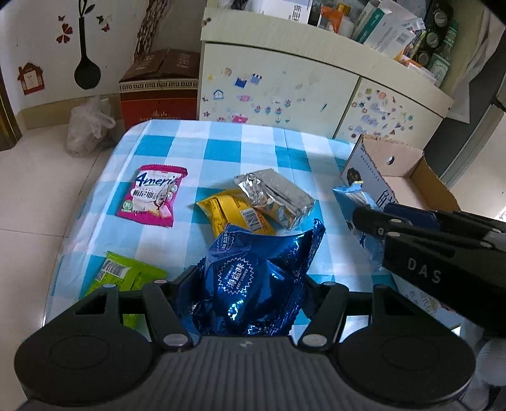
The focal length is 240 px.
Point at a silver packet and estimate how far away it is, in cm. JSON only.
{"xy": [275, 196], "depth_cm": 25.6}
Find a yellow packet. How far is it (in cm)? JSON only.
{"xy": [228, 209], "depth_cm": 25.9}
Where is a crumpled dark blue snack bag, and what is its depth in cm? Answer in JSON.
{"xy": [253, 272], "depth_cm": 12.1}
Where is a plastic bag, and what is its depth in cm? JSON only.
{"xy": [89, 126], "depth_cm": 57.6}
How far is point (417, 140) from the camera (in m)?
0.424
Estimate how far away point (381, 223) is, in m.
0.132
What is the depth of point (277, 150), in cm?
36.8
